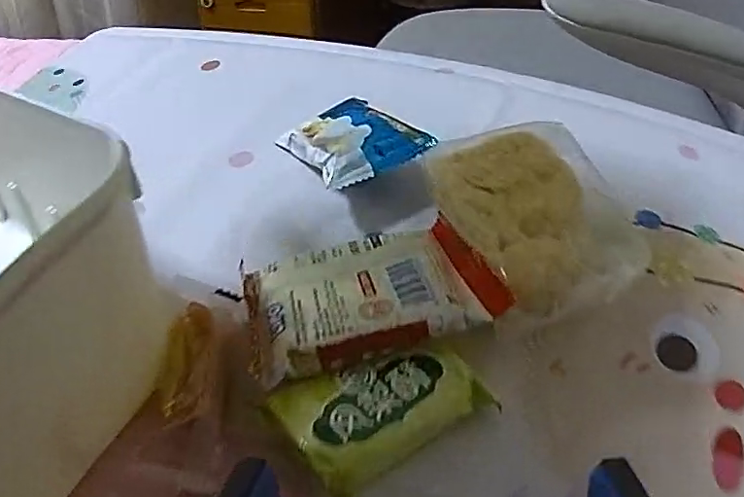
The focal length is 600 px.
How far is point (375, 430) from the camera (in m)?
0.168
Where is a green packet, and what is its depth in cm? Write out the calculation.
Position in the image: (357, 421)
Edge pixels: (302, 453), (456, 353)
Apparent size = √((456 − 302)² + (453 − 353)²) = 184 px
True size ≈ 5.7 cm
Depth = focal length × true size / apparent size = 600 × 5.7 / 184 = 18.6 cm
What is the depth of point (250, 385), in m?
0.187
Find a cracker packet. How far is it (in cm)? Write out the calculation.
Position in the image: (324, 311)
Edge pixels: (249, 333), (484, 264)
Apparent size = √((484 − 249)² + (333 − 264)²) = 245 px
True size ≈ 8.1 cm
Depth = focal length × true size / apparent size = 600 × 8.1 / 245 = 19.8 cm
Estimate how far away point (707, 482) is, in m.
0.179
